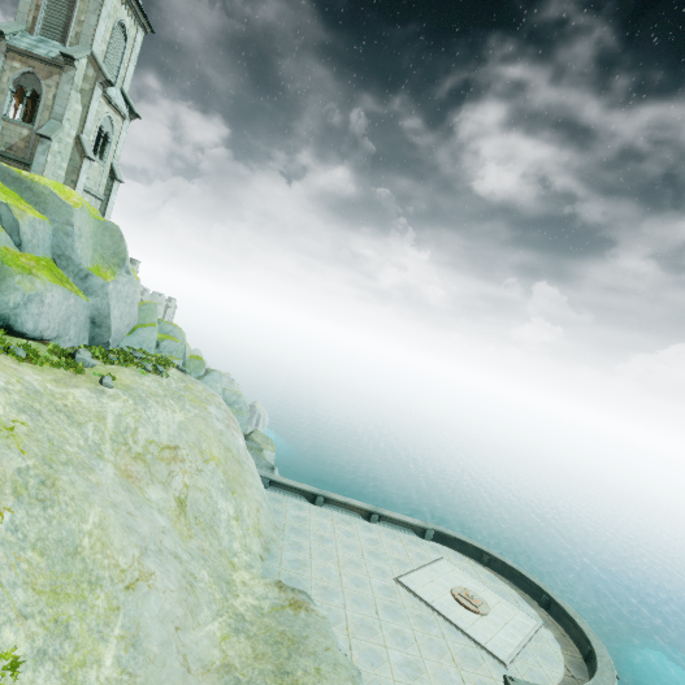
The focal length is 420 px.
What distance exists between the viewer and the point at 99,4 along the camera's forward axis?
25414 millimetres

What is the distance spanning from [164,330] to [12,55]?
59.9 ft

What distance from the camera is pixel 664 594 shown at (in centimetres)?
7976

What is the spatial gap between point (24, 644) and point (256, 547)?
36.2 ft

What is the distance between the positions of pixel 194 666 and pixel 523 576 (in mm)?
20544

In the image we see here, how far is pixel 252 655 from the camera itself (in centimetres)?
1222

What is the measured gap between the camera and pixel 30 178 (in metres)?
19.7

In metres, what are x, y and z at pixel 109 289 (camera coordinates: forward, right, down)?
(21.19, -12.25, -2.72)

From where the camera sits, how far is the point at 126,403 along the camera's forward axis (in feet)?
56.0

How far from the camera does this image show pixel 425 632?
679 inches

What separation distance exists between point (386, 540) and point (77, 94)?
33104 millimetres

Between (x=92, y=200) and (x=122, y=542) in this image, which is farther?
(x=92, y=200)

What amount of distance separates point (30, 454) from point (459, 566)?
23.1 metres

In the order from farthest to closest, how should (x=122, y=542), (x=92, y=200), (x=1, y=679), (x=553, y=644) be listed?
(x=92, y=200)
(x=553, y=644)
(x=122, y=542)
(x=1, y=679)

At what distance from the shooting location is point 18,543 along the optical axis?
29.8ft

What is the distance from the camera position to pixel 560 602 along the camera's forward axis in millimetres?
22533

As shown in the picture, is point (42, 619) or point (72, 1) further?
point (72, 1)

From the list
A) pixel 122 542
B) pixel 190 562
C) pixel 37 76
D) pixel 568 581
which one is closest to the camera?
pixel 122 542

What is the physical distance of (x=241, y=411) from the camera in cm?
3127

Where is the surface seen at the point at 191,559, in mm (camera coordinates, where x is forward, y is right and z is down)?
(14139, -5422, 7817)

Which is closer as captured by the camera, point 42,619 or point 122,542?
point 42,619

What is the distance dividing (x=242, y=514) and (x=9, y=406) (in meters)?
10.8

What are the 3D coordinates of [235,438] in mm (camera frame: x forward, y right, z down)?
(22509, -5982, 5432)
